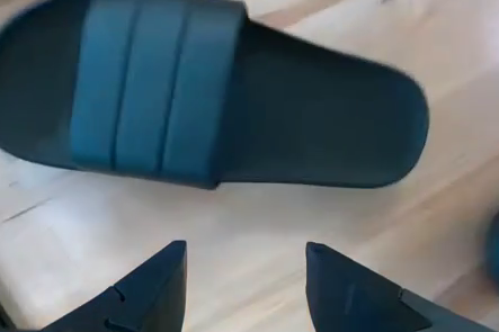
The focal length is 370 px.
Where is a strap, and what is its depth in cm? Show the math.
Pixel: (160, 37)
Edge pixels: (78, 72), (226, 94)
Apparent size = sqrt((226 - 78)^2 + (94 - 72)^2) = 150 px
Real size ≈ 7.3 cm
Depth = focal length * real size / apparent size = 370 * 7.3 / 150 = 18.0 cm
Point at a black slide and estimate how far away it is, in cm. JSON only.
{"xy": [137, 84], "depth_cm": 17.3}
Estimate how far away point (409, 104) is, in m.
0.226
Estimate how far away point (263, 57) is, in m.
0.216
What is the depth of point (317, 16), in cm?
24.0
